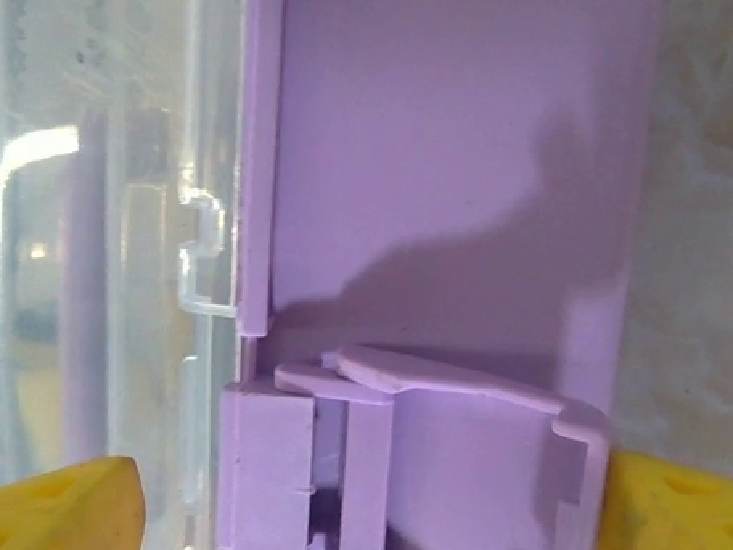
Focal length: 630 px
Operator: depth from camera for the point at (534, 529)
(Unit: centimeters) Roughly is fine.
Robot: 9 cm, roughly.
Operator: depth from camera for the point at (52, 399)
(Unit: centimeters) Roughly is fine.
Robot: 13 cm, roughly.
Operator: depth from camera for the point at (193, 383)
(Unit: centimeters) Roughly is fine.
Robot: 11 cm, roughly.
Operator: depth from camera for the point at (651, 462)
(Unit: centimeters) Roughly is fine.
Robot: 9 cm, roughly.
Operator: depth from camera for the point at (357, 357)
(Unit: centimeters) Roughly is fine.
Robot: 10 cm, roughly.
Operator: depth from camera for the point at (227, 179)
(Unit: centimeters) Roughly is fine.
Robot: 10 cm, roughly.
